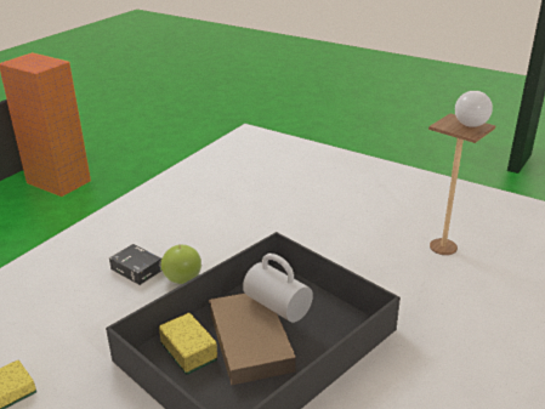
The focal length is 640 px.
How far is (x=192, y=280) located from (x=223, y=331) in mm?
117

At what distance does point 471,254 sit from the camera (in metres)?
1.336

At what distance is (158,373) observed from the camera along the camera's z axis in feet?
3.123

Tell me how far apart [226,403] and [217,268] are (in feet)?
0.894

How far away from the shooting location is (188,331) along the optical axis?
107.4 centimetres

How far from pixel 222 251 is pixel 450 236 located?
1.637 feet

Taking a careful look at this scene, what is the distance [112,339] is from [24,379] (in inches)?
5.80

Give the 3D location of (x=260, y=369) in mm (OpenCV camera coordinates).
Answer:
(-20, 266, 1023)

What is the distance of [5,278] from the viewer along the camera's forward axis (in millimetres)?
1280

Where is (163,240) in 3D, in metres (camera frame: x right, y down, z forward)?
(-0.239, 0.080, 1.391)

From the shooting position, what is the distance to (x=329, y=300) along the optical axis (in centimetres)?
120.6

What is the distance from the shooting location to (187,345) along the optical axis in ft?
3.432

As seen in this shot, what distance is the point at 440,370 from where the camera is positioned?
41.40 inches

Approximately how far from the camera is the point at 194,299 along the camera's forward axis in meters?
1.166

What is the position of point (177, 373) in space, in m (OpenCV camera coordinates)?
(-0.156, 0.279, 1.048)

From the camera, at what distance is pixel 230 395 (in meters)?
1.006
